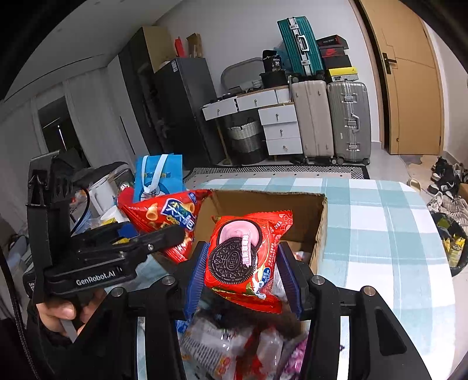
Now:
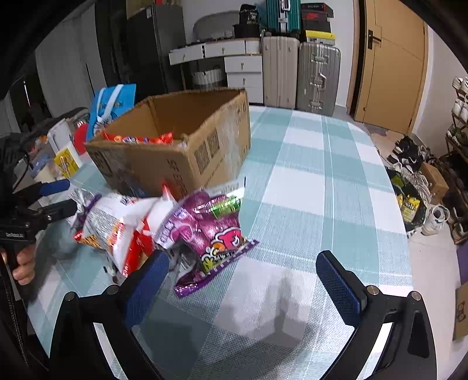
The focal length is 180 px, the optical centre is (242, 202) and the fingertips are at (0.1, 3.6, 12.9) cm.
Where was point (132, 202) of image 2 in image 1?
[234, 336]
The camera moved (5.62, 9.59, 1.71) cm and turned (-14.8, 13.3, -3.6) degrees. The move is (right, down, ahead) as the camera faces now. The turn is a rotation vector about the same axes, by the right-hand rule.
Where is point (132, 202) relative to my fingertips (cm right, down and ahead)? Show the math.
Same point in image 1: (234, 336)
Lens distortion: too large to triangulate
Depth by eye ≈ 15.9 cm
Right of the camera ≈ -11.1 cm
Down from the camera ≈ 0.1 cm
From the fingertips = (right, down, depth) - fingertips = (-11.1, 0.1, 15.9) - (0.1, 3.6, 12.9) = (-11.2, -3.5, 3.0) cm
If I closed now, would that point be between the fingertips? no
